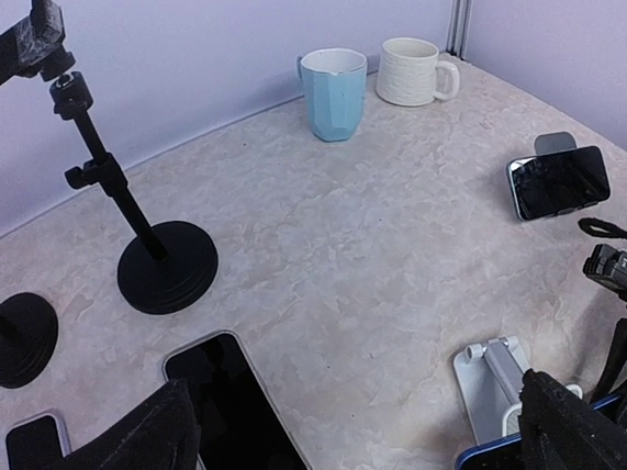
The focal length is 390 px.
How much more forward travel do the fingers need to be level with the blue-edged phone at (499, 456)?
4.7 cm

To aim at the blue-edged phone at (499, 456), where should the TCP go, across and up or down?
9.1 cm to the right; 13.9 cm down

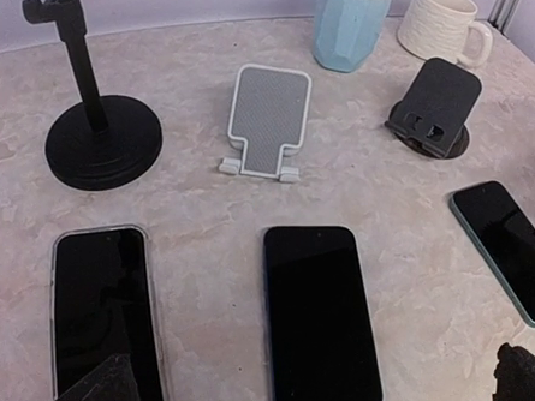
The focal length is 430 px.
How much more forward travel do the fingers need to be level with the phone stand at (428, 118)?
33.6 cm

